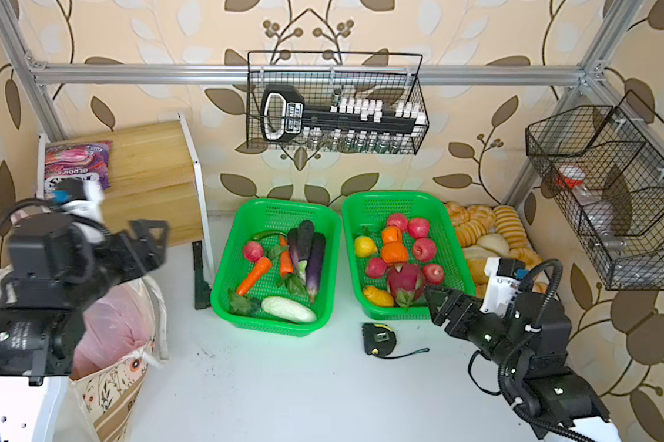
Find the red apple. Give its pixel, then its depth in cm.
(425, 250), 107.1 cm
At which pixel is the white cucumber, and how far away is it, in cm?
(280, 306), 97.9 cm
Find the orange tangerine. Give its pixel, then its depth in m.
(393, 252), 1.057 m
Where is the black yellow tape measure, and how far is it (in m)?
(378, 338), 0.948 m
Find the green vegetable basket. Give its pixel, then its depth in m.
(244, 219), 1.129 m
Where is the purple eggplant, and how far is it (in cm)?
(306, 246), 107.0 cm
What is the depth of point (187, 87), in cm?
97.1
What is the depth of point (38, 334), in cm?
40.2
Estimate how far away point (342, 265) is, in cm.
100.7
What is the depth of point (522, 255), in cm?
107.1
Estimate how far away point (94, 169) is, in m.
0.814
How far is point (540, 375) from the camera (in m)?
0.567
